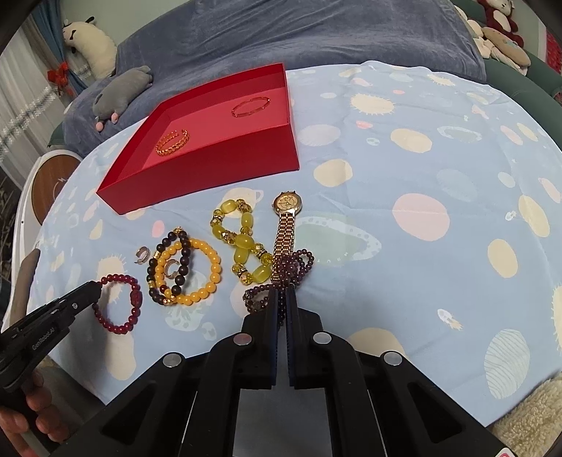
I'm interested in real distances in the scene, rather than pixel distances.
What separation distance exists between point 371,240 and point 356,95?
0.244m

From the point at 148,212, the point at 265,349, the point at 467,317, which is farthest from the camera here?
the point at 148,212

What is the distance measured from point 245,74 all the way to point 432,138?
30.5 centimetres

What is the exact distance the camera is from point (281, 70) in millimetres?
315

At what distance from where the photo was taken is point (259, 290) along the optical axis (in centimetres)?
14.2

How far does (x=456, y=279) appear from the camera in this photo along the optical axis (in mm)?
117

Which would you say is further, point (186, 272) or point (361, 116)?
point (361, 116)

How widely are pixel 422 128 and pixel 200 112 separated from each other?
0.360 meters

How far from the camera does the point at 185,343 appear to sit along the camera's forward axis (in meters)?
0.136

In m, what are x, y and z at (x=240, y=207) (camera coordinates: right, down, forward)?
(-0.034, -0.018, 0.191)

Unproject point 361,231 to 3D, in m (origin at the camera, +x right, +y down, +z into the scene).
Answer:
(0.058, 0.002, 0.156)

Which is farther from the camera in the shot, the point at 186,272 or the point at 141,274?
the point at 141,274

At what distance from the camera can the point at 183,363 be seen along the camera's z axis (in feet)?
0.204

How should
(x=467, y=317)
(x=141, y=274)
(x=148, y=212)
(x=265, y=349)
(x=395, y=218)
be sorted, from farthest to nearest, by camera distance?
(x=148, y=212) > (x=141, y=274) > (x=395, y=218) > (x=467, y=317) > (x=265, y=349)

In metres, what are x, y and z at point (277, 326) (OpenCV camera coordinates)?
(-0.001, 0.041, 0.088)

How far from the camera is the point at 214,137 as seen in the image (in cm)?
28.7

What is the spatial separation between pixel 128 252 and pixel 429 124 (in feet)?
1.249

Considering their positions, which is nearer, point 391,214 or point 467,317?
point 467,317

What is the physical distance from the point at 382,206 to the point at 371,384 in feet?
0.438

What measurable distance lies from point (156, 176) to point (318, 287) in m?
0.185

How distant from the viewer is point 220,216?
19.3cm

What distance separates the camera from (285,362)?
0.116 meters

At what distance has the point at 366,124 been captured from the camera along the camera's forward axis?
231mm
